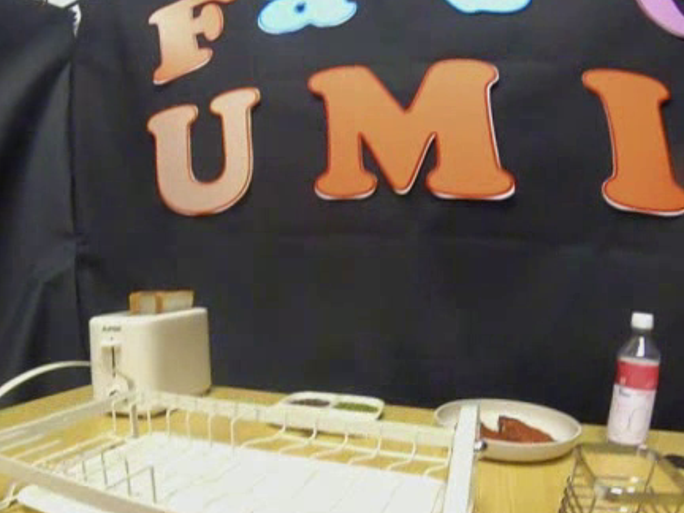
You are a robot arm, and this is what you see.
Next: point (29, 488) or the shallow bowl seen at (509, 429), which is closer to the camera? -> point (29, 488)
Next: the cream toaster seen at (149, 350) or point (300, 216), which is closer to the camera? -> cream toaster seen at (149, 350)
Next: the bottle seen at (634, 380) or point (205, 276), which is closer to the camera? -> bottle seen at (634, 380)
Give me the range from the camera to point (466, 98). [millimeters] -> 840
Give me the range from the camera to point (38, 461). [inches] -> 15.6
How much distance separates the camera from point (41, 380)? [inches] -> 36.9
